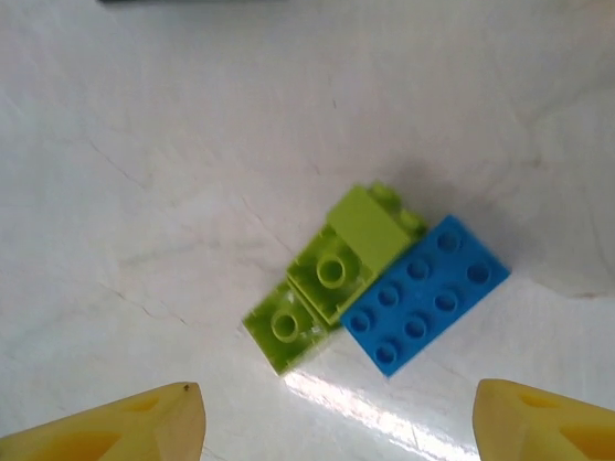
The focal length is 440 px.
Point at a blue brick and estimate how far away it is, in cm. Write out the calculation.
Location: (447, 272)
Opposite edges: (362, 347), (480, 243)
Span in the image = sqrt((480 - 362)^2 + (347 - 243)^2) = 157 px
Actual span ≈ 6.2 cm
Distance = focal length * actual span / span in the image = 440 * 6.2 / 157 = 17.4 cm
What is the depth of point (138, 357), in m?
0.26
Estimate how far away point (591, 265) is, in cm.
16.3
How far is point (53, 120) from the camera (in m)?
0.29
